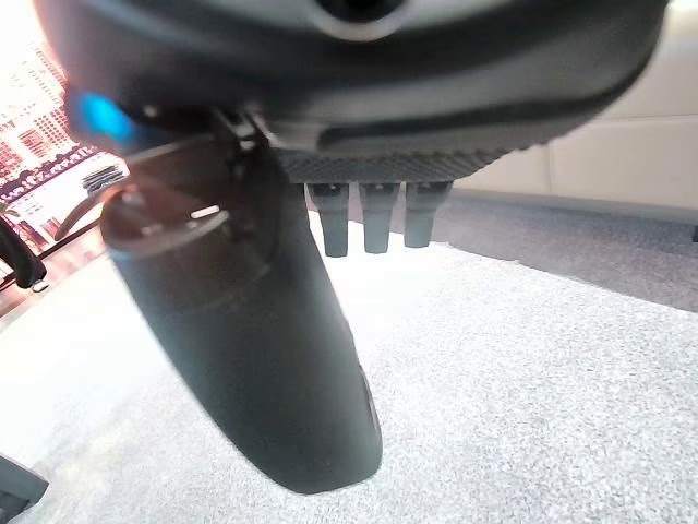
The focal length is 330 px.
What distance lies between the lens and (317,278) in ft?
0.205

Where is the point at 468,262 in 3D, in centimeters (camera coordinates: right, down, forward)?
(25.6, -2.4, 69.2)

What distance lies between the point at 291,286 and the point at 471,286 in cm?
63.3

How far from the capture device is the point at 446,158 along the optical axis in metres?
0.067

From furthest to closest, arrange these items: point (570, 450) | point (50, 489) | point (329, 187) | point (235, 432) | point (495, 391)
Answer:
point (50, 489) → point (495, 391) → point (570, 450) → point (329, 187) → point (235, 432)

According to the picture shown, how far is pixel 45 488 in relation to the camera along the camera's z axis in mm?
695

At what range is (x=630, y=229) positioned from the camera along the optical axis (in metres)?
0.567

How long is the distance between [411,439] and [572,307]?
318 millimetres

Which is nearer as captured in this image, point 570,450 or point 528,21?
point 528,21

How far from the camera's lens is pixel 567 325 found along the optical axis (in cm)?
48.7

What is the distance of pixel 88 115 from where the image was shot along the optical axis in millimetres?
50

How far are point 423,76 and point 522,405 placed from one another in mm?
490

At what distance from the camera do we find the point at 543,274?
57.8 centimetres

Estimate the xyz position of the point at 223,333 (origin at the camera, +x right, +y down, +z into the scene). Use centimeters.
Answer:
(-2.0, 0.9, 5.2)

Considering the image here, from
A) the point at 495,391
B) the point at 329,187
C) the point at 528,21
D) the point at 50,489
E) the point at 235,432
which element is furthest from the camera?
the point at 50,489

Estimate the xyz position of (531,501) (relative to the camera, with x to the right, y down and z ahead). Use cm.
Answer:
(20.1, 24.9, 35.6)

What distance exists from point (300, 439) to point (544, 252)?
67.5cm

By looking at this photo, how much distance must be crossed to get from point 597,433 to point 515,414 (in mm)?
87

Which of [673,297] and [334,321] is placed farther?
[673,297]

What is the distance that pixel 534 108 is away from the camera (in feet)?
0.165

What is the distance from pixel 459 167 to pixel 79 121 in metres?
0.072

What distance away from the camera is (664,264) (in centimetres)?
48.8

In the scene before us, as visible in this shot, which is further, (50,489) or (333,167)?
(50,489)
